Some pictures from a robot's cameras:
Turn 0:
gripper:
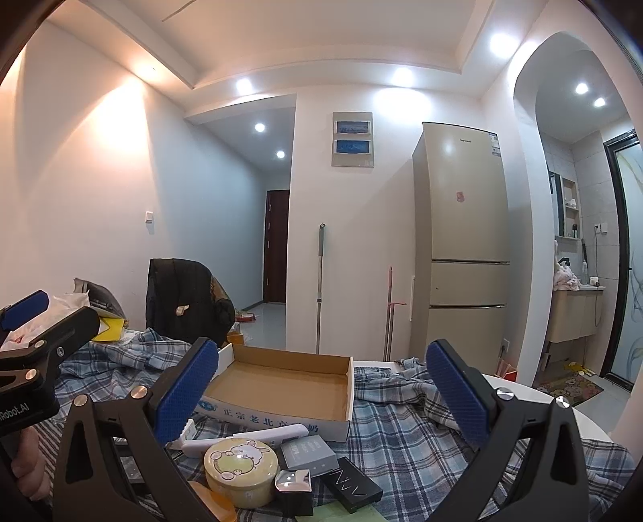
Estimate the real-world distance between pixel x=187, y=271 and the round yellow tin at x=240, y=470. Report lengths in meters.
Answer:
That's roughly 1.56 metres.
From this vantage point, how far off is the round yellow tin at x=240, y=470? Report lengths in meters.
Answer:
That's 0.15 metres.
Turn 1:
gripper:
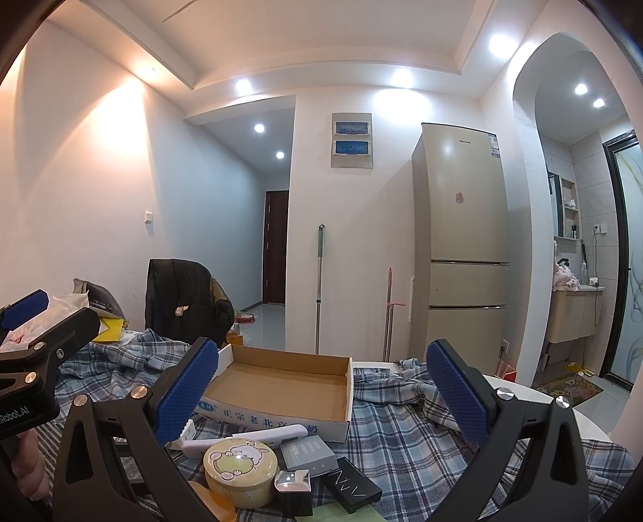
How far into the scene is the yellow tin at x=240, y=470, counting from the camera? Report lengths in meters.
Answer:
Somewhere near 0.15 metres.
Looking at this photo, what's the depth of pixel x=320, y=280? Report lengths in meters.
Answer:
About 1.80 metres from the camera.
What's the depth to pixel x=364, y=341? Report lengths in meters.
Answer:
It's roughly 1.75 metres from the lens.
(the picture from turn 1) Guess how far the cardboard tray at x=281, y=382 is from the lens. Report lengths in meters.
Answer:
0.41 metres.
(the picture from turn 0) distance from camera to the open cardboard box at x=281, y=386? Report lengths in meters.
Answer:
About 0.39 metres from the camera.
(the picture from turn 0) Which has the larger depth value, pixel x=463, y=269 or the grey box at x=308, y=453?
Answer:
That's pixel x=463, y=269.
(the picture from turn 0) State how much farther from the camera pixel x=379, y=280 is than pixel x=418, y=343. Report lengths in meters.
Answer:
My estimate is 0.30 metres.
